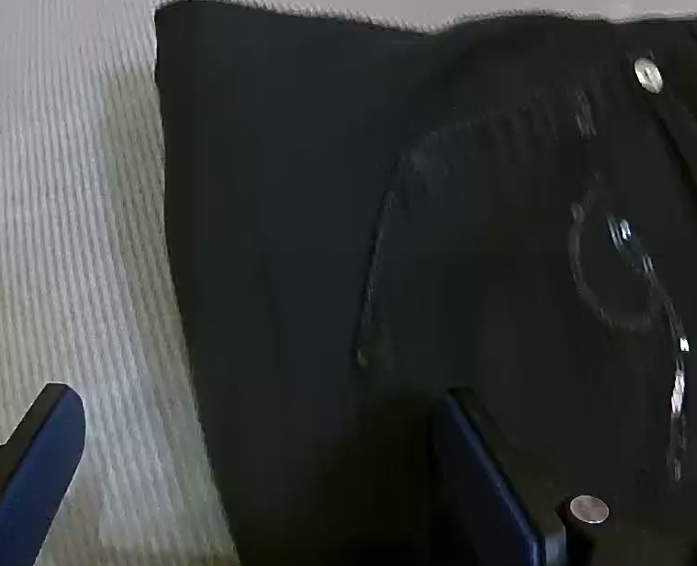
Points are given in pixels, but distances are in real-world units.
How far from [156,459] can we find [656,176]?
161 mm

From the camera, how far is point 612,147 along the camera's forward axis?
15.2 cm

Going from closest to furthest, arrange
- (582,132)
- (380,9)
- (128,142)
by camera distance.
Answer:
(582,132)
(128,142)
(380,9)

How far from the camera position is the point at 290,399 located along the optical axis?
122 mm

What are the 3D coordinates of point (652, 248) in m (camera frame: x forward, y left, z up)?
(0.143, -0.087, 0.008)

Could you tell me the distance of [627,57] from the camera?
0.159 metres

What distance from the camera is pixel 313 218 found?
0.438ft

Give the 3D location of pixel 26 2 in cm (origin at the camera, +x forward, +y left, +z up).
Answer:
(20.6, 14.5, 13.0)

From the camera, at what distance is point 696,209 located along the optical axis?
0.483 ft

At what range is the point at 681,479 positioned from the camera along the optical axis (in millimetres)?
125

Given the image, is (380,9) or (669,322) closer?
(669,322)

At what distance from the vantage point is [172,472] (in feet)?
0.440

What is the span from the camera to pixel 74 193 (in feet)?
0.544

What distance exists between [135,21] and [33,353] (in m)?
0.144

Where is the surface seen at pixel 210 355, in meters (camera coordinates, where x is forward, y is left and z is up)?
(0.124, 0.031, -0.017)

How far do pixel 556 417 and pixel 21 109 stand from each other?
203 millimetres

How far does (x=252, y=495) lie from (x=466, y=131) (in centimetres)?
10.4

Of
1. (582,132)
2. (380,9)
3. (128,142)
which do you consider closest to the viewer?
(582,132)

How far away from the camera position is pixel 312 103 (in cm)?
14.0

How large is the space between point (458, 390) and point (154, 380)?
0.080m

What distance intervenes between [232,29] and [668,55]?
5.72 inches

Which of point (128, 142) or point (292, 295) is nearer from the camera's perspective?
point (292, 295)

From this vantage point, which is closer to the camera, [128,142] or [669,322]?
[669,322]
